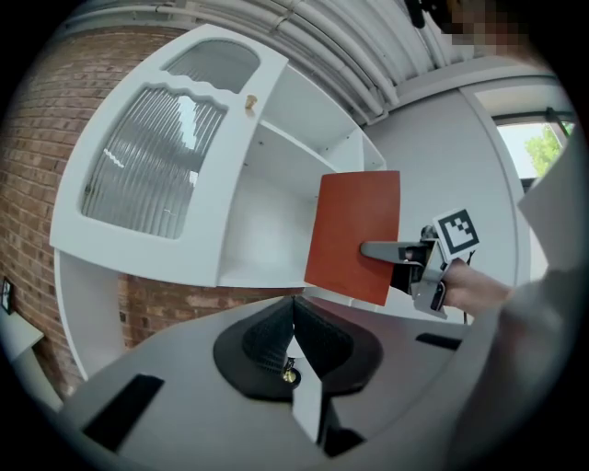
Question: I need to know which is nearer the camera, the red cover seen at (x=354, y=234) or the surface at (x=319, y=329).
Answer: The surface at (x=319, y=329)

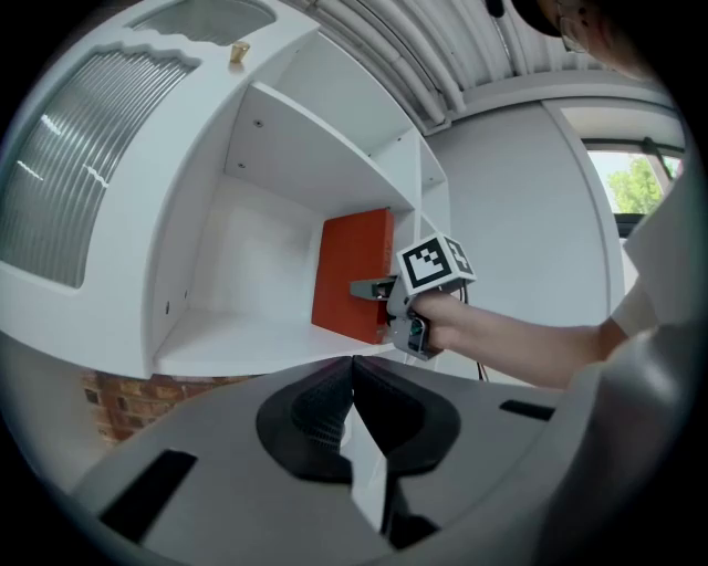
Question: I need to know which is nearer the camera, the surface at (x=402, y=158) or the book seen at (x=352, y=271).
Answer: The book seen at (x=352, y=271)

